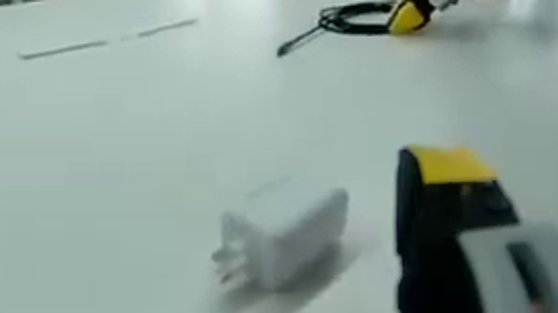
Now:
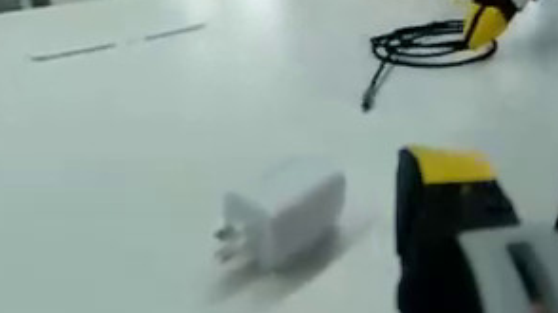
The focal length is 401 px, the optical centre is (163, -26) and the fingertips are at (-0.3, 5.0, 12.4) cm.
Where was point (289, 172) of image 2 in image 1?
[290, 187]
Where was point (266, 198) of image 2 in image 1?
[265, 218]
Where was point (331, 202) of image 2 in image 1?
[333, 219]
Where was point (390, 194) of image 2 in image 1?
[390, 196]
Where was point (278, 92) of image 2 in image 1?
[273, 92]
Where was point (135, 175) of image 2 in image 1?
[128, 184]
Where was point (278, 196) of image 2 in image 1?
[278, 215]
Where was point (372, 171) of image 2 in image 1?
[374, 184]
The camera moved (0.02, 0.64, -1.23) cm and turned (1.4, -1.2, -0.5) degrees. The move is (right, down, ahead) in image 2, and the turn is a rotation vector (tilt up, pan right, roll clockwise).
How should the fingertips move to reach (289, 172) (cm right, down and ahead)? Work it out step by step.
In image 1: (290, 187)
Lens distortion: too large to triangulate
Depth ~ 15.2 cm
Right of the camera ~ 5.5 cm
Down from the camera ~ 8.6 cm
Offset = (right, down, depth) - fingertips = (5.5, 8.6, 15.2) - (-0.3, 5.0, 12.4) = (5.8, 3.6, 2.8) cm
Would the fingertips close on that exact spot? no
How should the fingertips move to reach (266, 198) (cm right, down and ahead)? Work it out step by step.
In image 1: (265, 218)
Lens distortion: too large to triangulate
Depth ~ 13.6 cm
Right of the camera ~ 4.1 cm
Down from the camera ~ 8.8 cm
Offset = (right, down, depth) - fingertips = (4.1, 8.8, 13.6) - (-0.3, 5.0, 12.4) = (4.4, 3.8, 1.2) cm
Would the fingertips close on that exact spot? no
